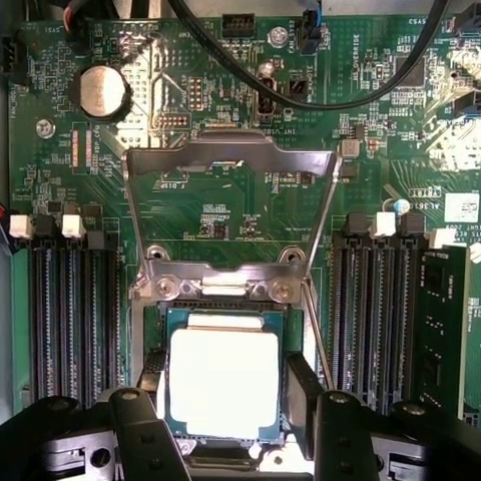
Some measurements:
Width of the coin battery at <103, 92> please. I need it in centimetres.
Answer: 2.3cm
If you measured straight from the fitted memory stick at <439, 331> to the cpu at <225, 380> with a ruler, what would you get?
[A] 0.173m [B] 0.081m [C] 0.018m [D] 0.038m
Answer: B
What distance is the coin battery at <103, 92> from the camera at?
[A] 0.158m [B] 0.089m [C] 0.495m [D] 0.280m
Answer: A
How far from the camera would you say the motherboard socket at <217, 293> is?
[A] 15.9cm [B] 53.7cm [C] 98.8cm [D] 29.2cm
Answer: A
